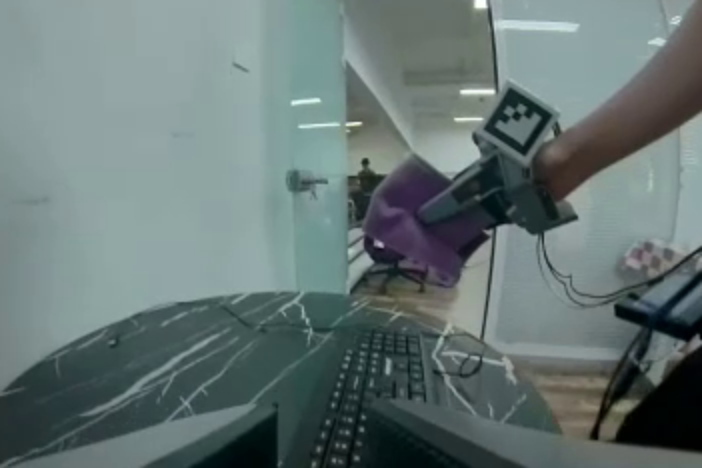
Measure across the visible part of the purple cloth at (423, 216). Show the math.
Physical size ≈ 14.8 cm
Edge pixels: (380, 187), (474, 251)
Apparent size = √((474 - 380)² + (251 - 187)²) = 114 px
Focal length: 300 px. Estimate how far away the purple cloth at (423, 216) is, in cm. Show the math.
Depth = focal length · physical size / apparent size = 300 · 14.8 / 114 = 38.9 cm
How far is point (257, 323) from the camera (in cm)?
59.9
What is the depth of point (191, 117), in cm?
74.1
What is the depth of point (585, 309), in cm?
149.8
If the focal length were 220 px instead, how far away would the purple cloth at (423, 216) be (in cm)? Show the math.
Depth = focal length · physical size / apparent size = 220 · 14.8 / 114 = 28.6 cm
